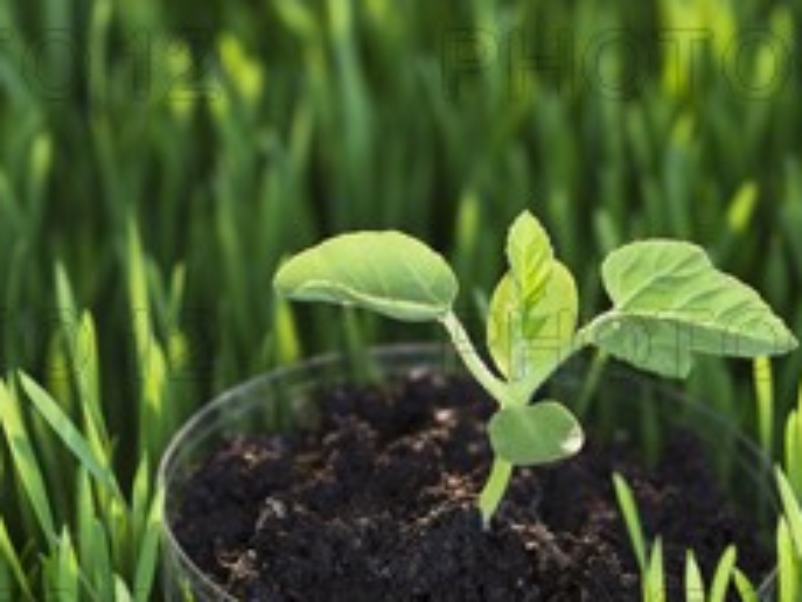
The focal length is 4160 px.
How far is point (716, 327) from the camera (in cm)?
61.3
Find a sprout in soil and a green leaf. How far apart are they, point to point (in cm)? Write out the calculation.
Sprout in soil: pixel (544, 320), depth ≈ 61.6 cm
Green leaf: pixel (681, 309), depth ≈ 61.3 cm
Gap across the image ≈ 2.0 cm
Depth gap = 61.6 - 61.3 = 0.3 cm
Total distance = √(gap across the image² + depth gap²) = √(2.0² + 0.3²) = 2.0 cm
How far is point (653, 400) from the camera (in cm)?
67.0
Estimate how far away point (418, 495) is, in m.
0.636
